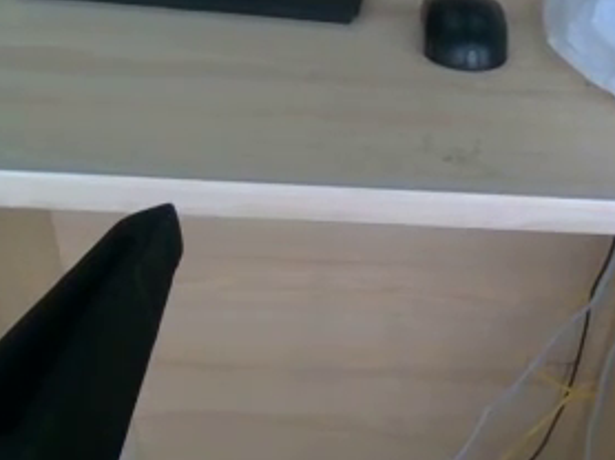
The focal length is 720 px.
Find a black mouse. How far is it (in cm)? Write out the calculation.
Location: (465, 18)
Opposite edges: (423, 29), (507, 29)
Span in pixels = 507 - 423 = 84 px
Physical span: about 4.9 cm
Depth = focal length * physical span / span in pixels = 720 * 4.9 / 84 = 42.0 cm
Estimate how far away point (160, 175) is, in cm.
31.1
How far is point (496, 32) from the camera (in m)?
0.415
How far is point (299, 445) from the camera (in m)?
1.120
